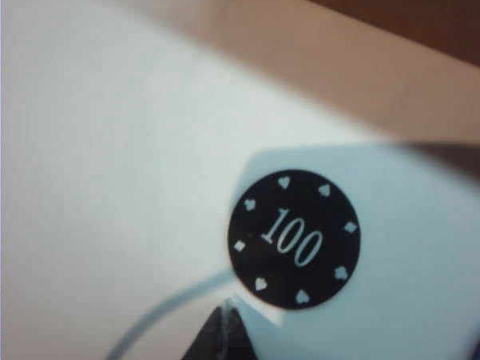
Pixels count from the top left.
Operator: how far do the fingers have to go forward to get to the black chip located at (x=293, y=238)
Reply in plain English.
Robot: The approach-axis offset between the TCP and the black chip located at (x=293, y=238) is 0.017 metres.
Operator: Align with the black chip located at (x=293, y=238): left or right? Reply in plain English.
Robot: To grasp the black chip located at (x=293, y=238), the jaws have to slide right.
